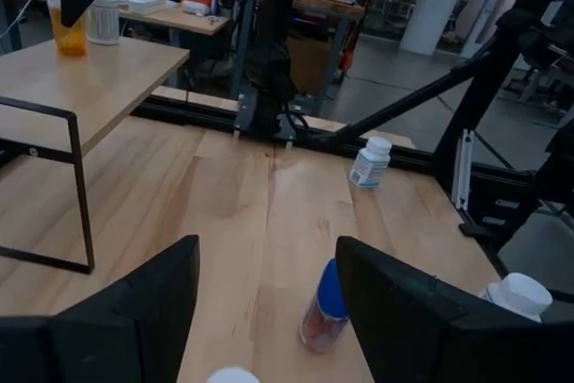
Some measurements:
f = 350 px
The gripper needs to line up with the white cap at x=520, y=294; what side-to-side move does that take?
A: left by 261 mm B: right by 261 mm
B
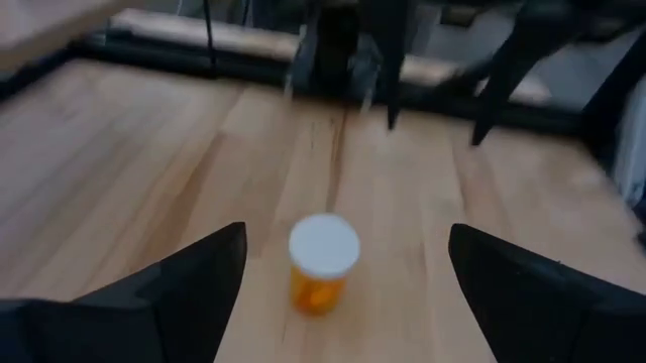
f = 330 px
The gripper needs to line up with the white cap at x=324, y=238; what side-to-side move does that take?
left by 11 mm
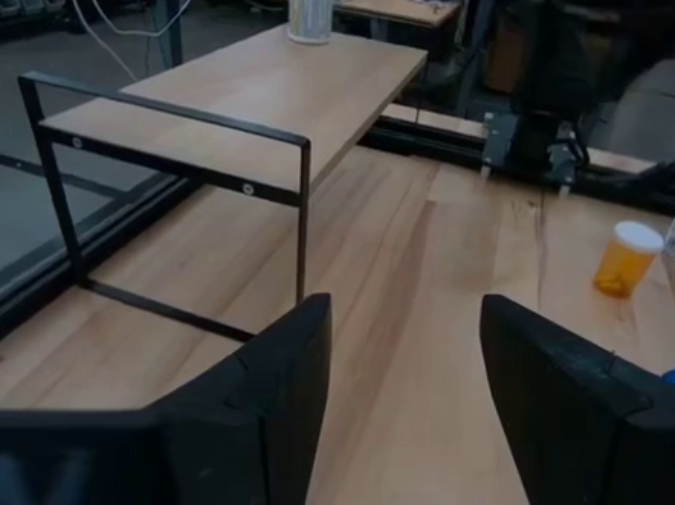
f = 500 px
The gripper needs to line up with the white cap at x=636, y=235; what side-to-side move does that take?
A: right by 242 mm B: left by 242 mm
A
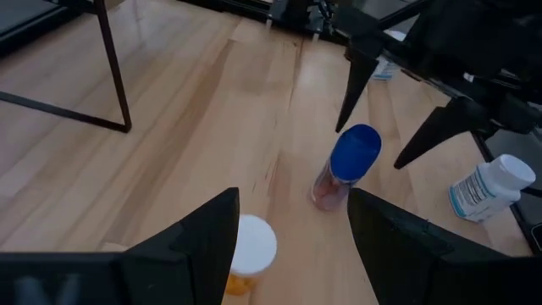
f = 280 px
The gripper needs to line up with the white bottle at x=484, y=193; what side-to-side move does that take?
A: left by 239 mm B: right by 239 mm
B
